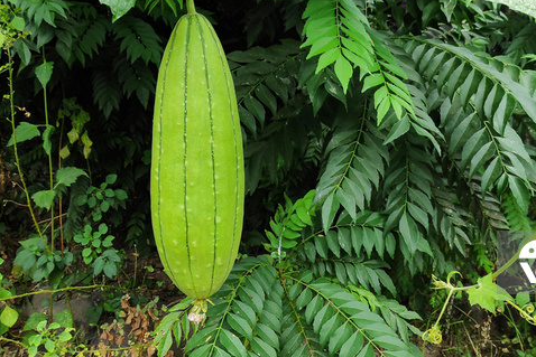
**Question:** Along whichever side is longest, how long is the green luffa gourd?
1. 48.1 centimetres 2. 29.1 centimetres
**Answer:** 2

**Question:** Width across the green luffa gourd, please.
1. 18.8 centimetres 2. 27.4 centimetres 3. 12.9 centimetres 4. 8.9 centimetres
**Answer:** 4

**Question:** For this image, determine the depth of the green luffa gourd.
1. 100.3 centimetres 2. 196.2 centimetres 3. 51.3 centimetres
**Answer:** 3

